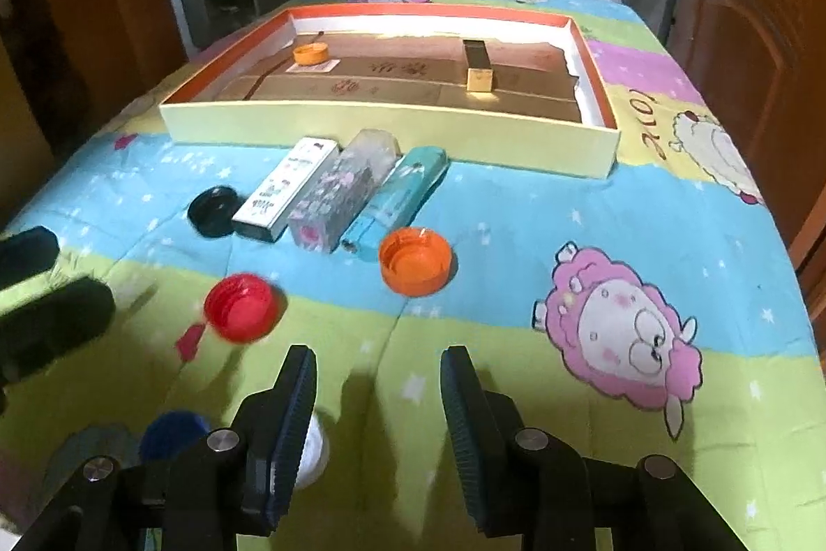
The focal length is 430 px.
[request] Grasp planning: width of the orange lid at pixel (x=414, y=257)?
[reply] 3.1cm
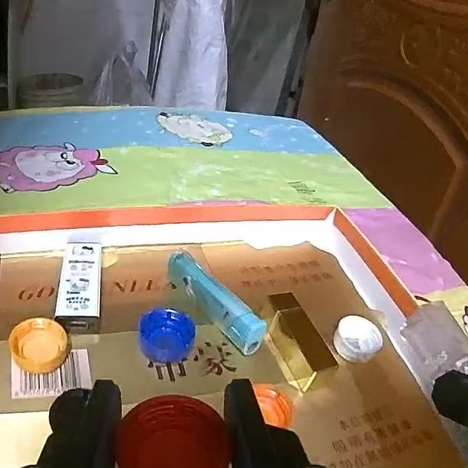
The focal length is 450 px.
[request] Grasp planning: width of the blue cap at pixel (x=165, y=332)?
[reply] 3.0cm
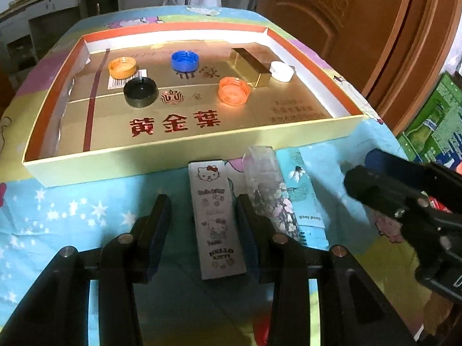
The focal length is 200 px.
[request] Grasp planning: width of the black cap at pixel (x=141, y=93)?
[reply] 3.0cm
